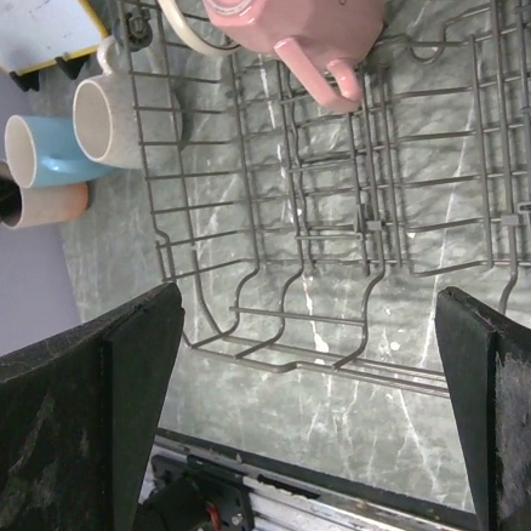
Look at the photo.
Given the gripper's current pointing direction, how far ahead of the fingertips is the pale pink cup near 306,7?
about 0.193 m
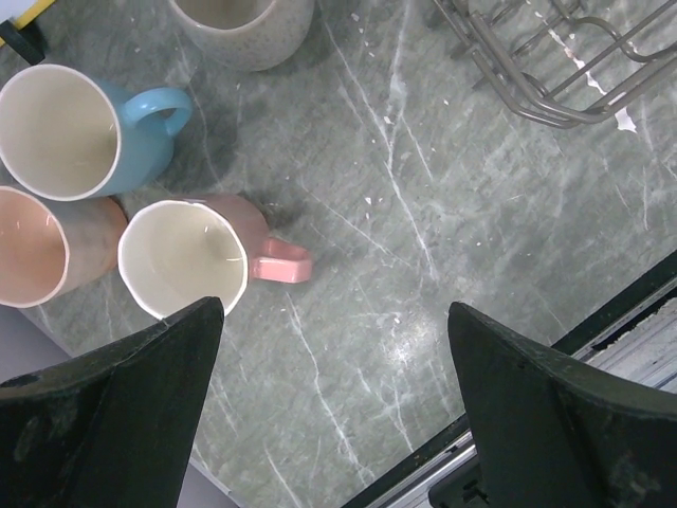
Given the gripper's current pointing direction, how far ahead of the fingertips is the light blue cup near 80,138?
about 0.196 m
